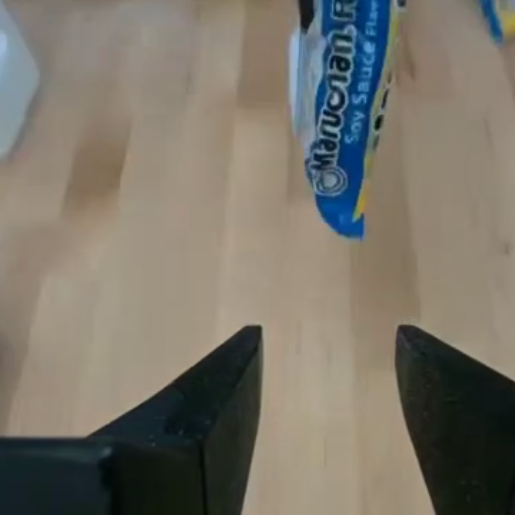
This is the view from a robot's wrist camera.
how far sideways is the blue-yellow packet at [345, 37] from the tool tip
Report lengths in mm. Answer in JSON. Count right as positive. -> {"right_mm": 11}
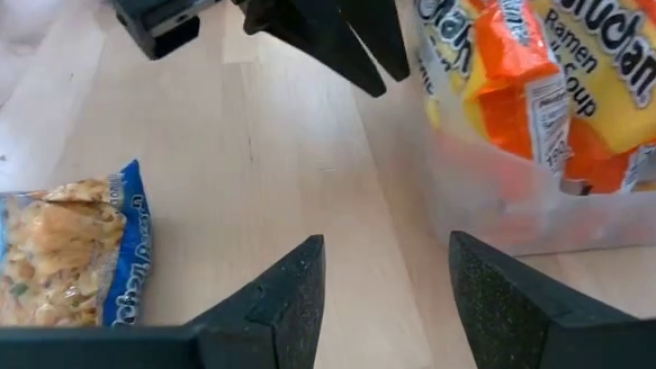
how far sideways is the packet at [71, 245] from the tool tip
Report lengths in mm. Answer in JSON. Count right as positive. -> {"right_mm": -127}
